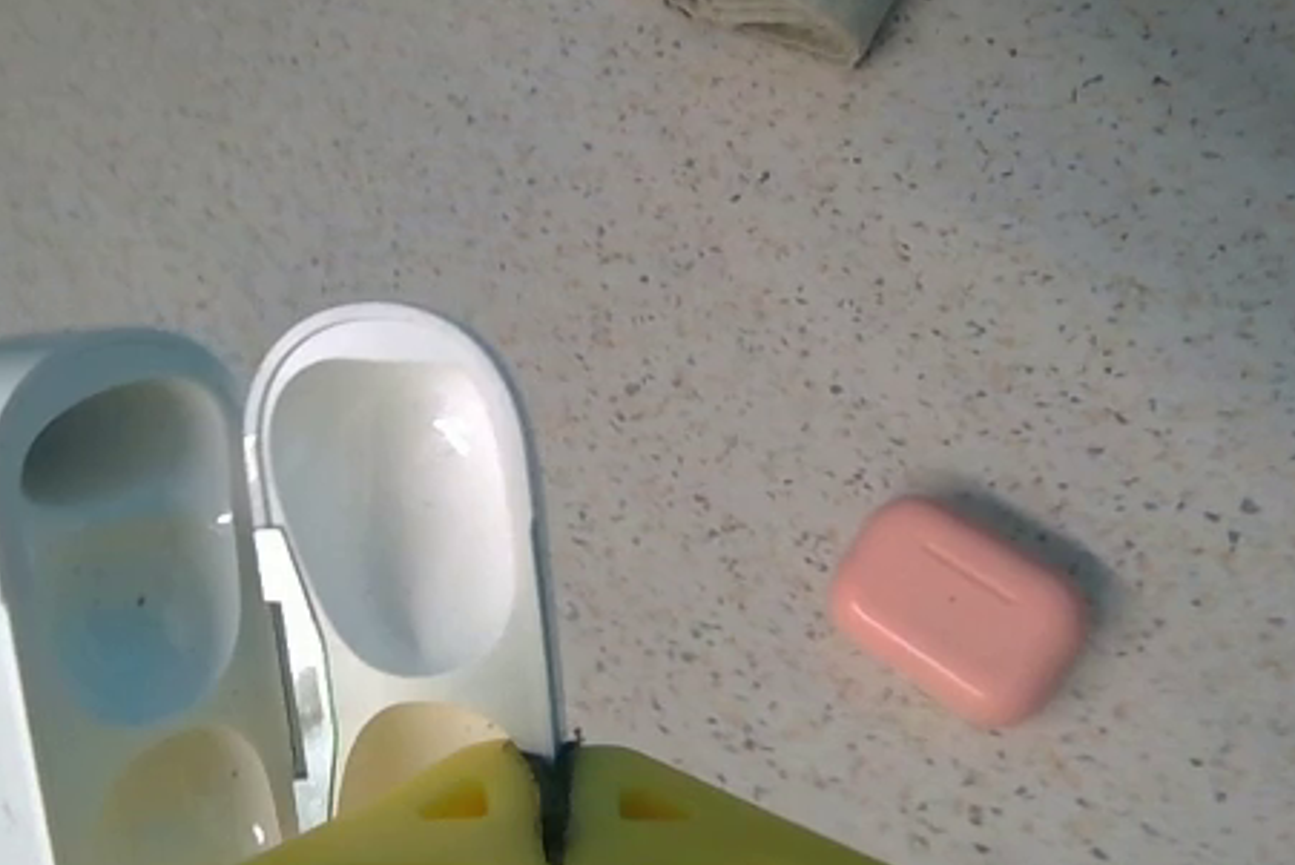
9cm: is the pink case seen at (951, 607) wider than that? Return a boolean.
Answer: false
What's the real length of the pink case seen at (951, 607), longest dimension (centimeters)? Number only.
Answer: 5.8
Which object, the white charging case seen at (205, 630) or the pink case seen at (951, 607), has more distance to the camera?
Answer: pink case
